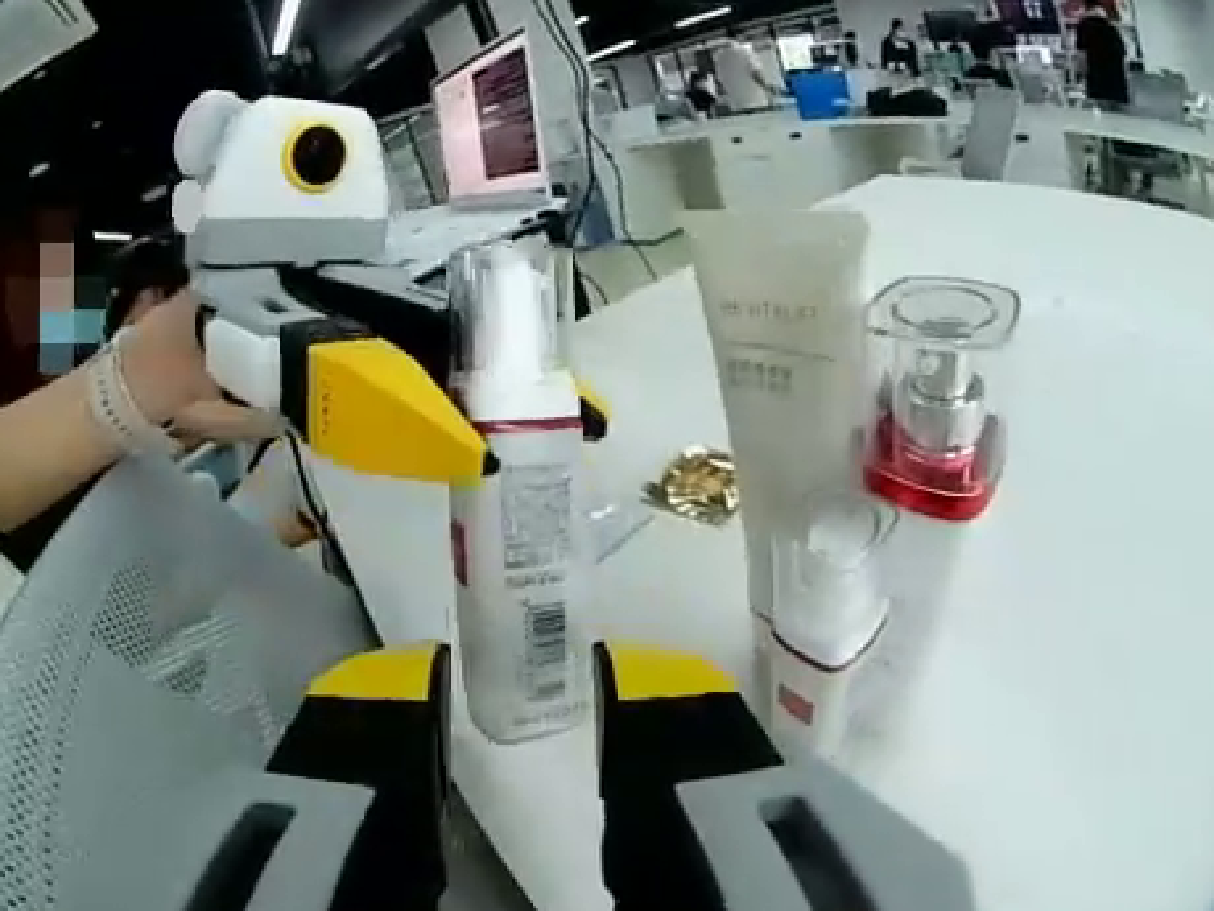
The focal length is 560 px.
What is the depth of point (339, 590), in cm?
34.0
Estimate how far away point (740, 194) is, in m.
2.720
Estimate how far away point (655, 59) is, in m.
4.538
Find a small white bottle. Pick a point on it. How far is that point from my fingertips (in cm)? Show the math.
Where the fingertips would meet: at (571, 624), depth ≈ 12.8 cm
Small white bottle: at (518, 521), depth ≈ 11.8 cm
Ahead = object depth − fingertip depth = 11.8 − 12.8 = -1.0 cm
Right of the fingertips ≈ -1.3 cm
Down from the fingertips ≈ -2.9 cm
Straight-line distance = √(ahead² + right² + down²) = √((-1.0)² + (-1.3)² + (-2.9)²) = 3.3 cm
